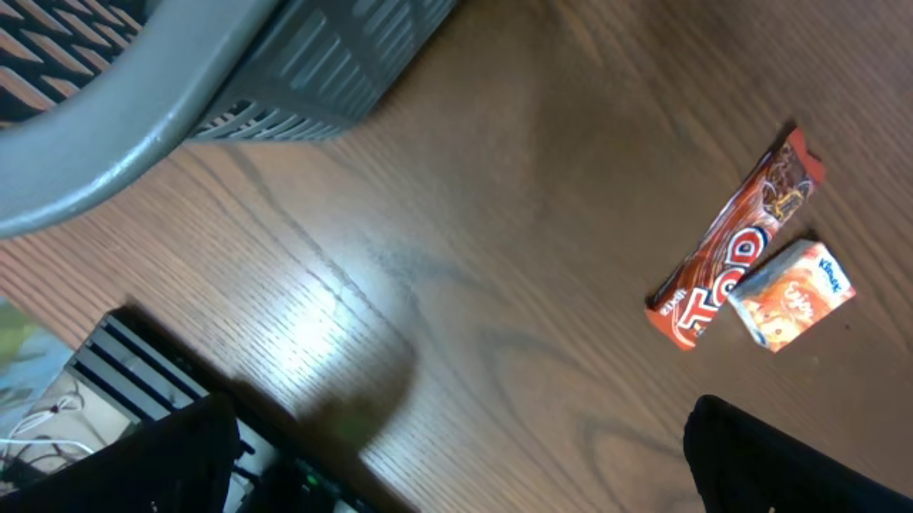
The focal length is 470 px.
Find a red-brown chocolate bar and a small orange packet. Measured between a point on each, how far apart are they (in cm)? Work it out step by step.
Red-brown chocolate bar: pixel (785, 178), depth ≈ 33.6 cm
Small orange packet: pixel (793, 291), depth ≈ 33.3 cm
Offset in the image plane ≈ 8.2 cm
Depth offset = 33.6 − 33.3 = 0.3 cm
Straight-line distance = √(offset in the image plane² + depth offset²) = √(8.2² + 0.3²) = 8.2 cm
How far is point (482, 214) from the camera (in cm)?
36.1
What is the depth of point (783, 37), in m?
0.34
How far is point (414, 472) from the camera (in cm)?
38.7
